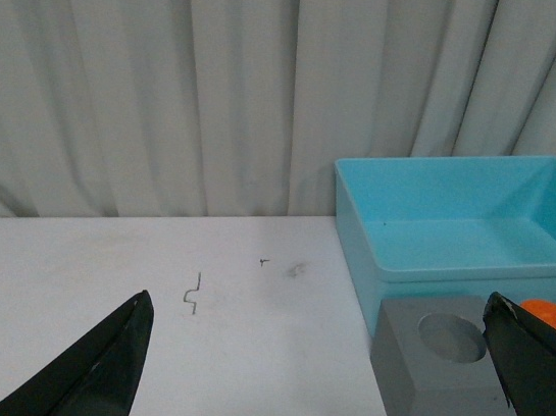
Query: Depth check: which is nearer the camera, the spot at pixel column 49, row 327 or the spot at pixel column 365, row 177? Return JSON.
Result: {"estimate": "spot at pixel column 49, row 327"}
Query: From this vantage point, how far off is the spot at pixel column 314, row 229 (cm)? Return JSON.
Result: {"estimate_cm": 58.8}
Query: Find which of the spot at pixel column 57, row 169 and the spot at pixel column 369, row 369 lies farther from the camera. Return JSON.
Result: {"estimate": "spot at pixel column 57, row 169"}
Query: What depth does the camera see the spot at pixel column 49, row 55 at (cm)? Return JSON.
Result: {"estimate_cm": 48.1}
